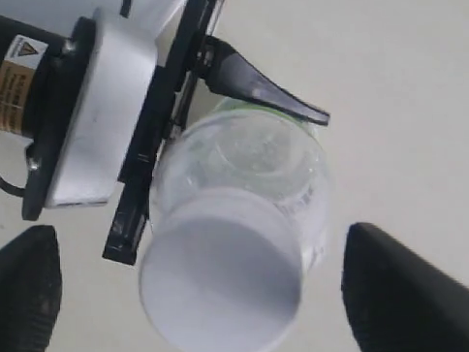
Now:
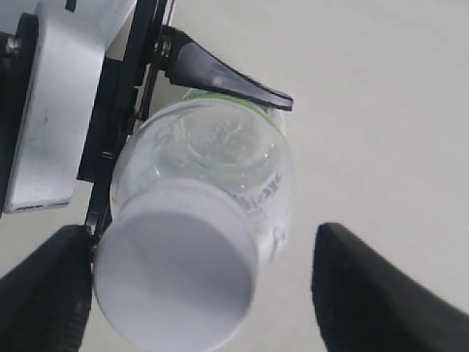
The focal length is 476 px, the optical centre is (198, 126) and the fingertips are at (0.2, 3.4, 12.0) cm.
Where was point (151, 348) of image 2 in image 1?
out of view
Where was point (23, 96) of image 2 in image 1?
[74, 97]
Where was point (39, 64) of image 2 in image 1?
[94, 68]
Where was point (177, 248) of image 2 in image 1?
[224, 254]
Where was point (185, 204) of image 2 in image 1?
[236, 212]
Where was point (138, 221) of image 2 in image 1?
[186, 225]
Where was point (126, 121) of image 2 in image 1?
[164, 126]
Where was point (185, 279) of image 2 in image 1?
[230, 284]
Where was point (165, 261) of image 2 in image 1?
[211, 266]
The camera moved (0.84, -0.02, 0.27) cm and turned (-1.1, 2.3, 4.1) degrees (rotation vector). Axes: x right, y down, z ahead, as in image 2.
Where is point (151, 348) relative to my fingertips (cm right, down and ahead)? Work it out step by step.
In image 1: out of view, so can't triangulate
Estimated depth: about 11.2 cm
Right of the camera = (x - centre x) * depth / focal length = (151 - 198) * 11.2 / 476 = -1.1 cm
Down from the camera = (y - centre y) * depth / focal length = (348 - 126) * 11.2 / 476 = 5.2 cm
From the fingertips = (right, down, depth) - fingertips = (-1.1, 5.2, 11.2) - (0.2, 3.4, 12.0) = (-1.3, 1.8, -0.8) cm
Between the fingers? maybe
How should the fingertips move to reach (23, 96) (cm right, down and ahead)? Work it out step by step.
In image 1: (74, 97)
Lens distortion: small
With the camera's turn undone = (74, 97) rotated by (1.1, -2.3, -4.1) degrees = (51, 97)
Parallax in x = 51 - 23 = 28 px
Pixels from centre = 51 - 198 = -147 px
Depth = (focal length * move right - pixels from centre * move ahead) / parallax = (476 * 0.84 - (-147) * 0.27) / 28 = (399.84 - (-39.69)) / 28 = 439.53 / 28 = 15.7 cm
Right of the camera = (x - centre x) * depth / focal length = (23 - 198) * 15.7 / 476 = -5.8 cm
Down from the camera = (y - centre y) * depth / focal length = (96 - 126) * 15.7 / 476 = -1.0 cm
From the fingertips = (right, down, depth) - fingertips = (-5.8, -1.0, 15.7) - (0.2, 3.4, 12.0) = (-6.0, -4.4, 3.7) cm
Between the fingers? no
